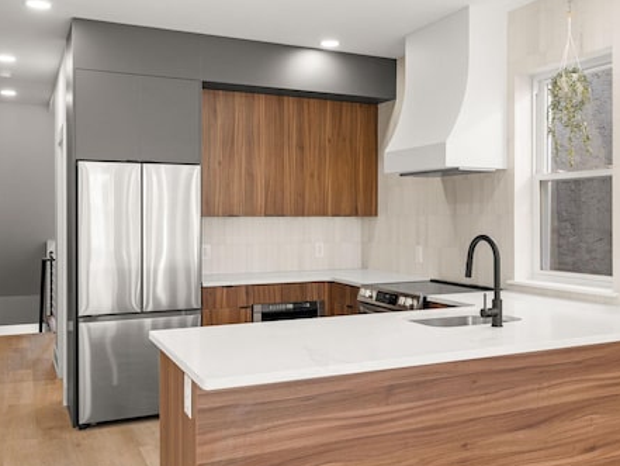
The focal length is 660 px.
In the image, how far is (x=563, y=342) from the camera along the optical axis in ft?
8.02

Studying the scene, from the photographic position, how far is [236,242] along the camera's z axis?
5.26 metres

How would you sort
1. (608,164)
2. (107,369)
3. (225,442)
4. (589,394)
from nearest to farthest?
(225,442)
(589,394)
(608,164)
(107,369)

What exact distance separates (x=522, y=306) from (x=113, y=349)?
2.50 metres

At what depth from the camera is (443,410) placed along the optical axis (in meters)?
2.42

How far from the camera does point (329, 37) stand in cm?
447

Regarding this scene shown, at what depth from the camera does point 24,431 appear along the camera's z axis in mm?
4098

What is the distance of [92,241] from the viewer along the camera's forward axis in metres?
4.10

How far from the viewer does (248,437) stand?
83.9 inches

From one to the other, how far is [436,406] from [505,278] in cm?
176

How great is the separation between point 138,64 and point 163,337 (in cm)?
233

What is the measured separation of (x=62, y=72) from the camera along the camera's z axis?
4.95m

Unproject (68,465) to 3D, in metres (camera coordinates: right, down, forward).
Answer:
(-1.27, 1.22, 3.54)

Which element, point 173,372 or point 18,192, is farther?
point 18,192

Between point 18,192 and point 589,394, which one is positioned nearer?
point 589,394

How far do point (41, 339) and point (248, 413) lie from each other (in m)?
5.47

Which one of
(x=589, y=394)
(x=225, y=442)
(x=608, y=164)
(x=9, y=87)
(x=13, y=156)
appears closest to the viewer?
(x=225, y=442)

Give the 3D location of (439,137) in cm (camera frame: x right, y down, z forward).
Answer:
(76, -56, 384)

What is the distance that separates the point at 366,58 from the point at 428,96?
1008 mm

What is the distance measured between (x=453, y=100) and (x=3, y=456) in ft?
10.6

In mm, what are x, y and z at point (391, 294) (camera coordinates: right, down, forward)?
(502, 379, 4030)

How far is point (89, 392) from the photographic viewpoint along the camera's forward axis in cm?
414

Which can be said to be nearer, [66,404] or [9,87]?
[66,404]
